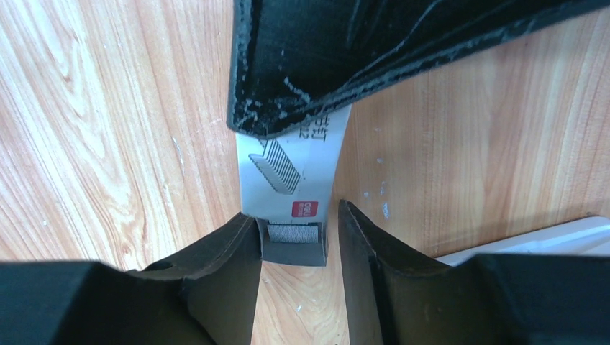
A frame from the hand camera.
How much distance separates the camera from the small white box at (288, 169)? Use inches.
3.8 inches
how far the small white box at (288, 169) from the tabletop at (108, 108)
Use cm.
9.2 centimetres
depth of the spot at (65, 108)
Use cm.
13.4 centimetres
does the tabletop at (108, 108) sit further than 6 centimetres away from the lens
yes
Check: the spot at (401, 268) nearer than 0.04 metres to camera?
no
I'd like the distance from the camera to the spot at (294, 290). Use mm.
174 millimetres
